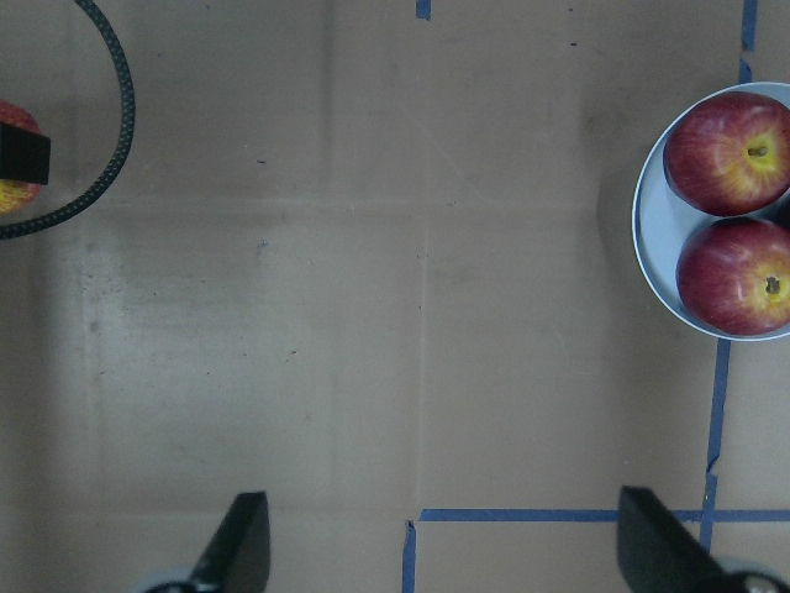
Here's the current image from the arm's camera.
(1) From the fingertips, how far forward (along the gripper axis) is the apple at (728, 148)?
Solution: about 20.7 centimeters
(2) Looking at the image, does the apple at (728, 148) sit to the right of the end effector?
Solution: yes
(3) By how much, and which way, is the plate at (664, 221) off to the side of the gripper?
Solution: right 18.0 centimeters
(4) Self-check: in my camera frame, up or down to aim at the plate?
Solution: up
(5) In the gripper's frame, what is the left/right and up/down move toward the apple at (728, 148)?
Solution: right 19.0 centimeters, up 12.9 centimeters
